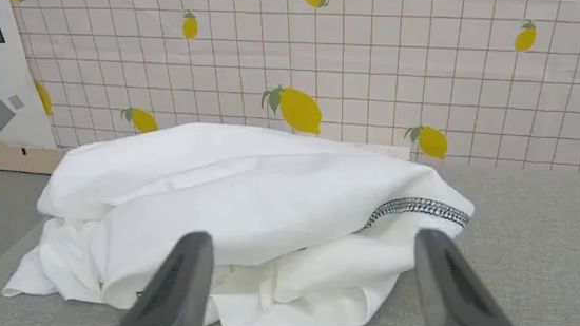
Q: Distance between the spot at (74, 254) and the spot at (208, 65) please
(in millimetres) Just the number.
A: 728
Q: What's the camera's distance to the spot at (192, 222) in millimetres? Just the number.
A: 290
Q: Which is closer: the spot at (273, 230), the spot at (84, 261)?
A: spot at (273, 230)
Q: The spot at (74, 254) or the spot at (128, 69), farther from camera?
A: spot at (128, 69)
